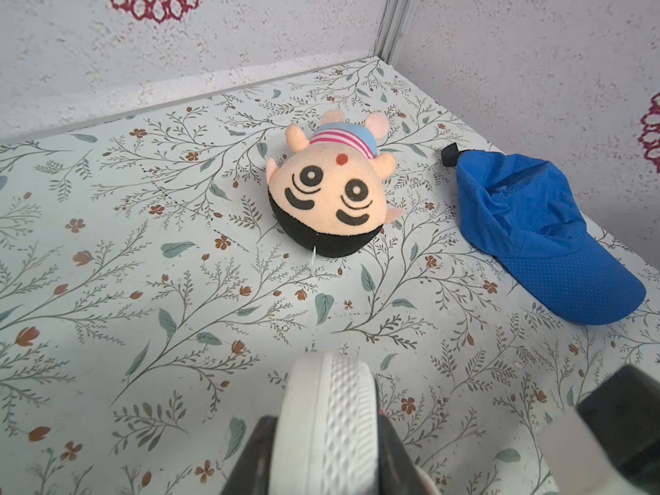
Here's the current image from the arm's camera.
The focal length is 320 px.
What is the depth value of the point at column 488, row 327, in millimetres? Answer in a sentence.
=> In camera coordinates, the point at column 488, row 327 has a depth of 355 mm.
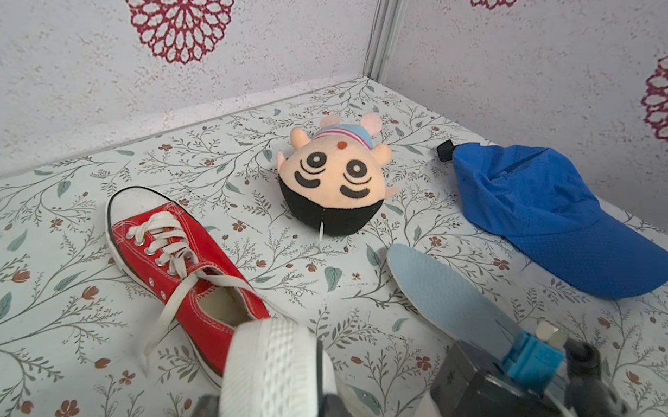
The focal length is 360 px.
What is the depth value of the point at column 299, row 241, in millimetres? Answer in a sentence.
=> In camera coordinates, the point at column 299, row 241 has a depth of 433 mm.
